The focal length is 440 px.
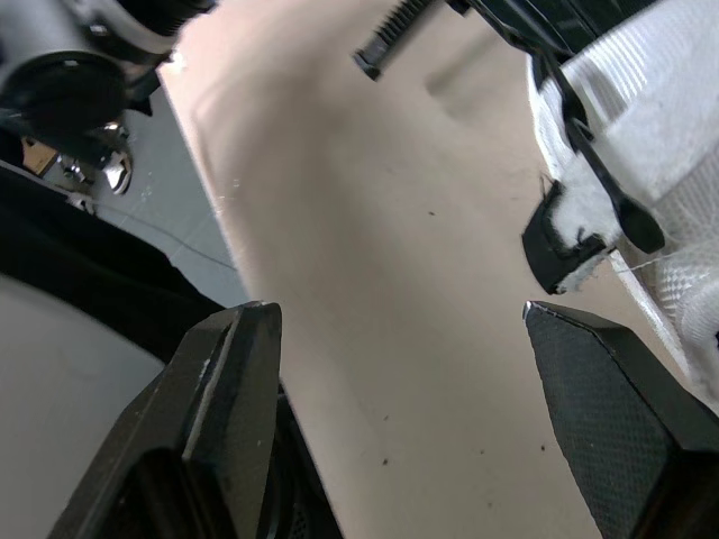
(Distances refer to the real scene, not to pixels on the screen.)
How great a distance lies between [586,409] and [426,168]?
14.1 cm

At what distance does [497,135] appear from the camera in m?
0.183

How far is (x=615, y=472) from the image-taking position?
69 millimetres

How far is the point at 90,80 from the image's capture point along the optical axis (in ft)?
0.735

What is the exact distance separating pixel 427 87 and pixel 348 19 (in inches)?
3.54

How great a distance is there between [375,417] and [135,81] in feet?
0.753

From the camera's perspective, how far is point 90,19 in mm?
213

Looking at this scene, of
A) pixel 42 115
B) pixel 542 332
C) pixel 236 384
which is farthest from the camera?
pixel 42 115

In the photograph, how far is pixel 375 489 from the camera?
15.9 centimetres

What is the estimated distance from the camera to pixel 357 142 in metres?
0.228

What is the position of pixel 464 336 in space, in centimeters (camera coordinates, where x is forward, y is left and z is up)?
(16.0, -3.9, -2.3)

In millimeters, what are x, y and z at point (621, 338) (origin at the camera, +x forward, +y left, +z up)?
(72, -44, -11)

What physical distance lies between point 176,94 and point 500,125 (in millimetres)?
286

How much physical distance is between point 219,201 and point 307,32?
12.7cm

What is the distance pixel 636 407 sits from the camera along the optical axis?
63mm

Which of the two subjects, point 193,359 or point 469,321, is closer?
point 193,359

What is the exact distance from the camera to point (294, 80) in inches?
10.94

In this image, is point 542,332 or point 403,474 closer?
point 542,332

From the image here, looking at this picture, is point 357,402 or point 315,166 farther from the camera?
point 315,166

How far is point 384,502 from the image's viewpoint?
0.156 m

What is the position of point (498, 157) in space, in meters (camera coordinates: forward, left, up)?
(0.179, -0.057, 0.048)

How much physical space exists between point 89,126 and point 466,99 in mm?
208

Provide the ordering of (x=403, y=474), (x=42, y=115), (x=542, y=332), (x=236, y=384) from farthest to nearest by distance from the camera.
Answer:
(x=42, y=115) > (x=403, y=474) > (x=542, y=332) > (x=236, y=384)
